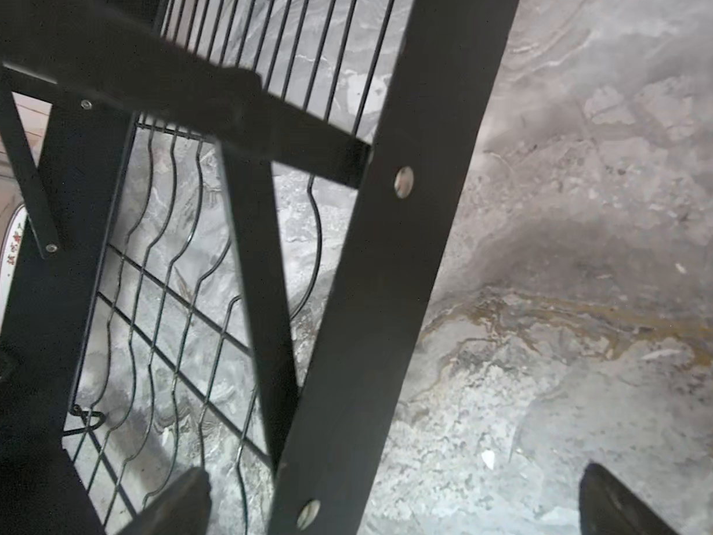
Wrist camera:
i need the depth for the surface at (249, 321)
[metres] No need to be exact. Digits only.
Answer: 0.09
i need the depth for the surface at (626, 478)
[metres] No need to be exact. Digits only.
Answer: 0.11
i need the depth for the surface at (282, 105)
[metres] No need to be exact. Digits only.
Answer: 0.08
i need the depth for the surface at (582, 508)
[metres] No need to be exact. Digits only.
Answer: 0.09
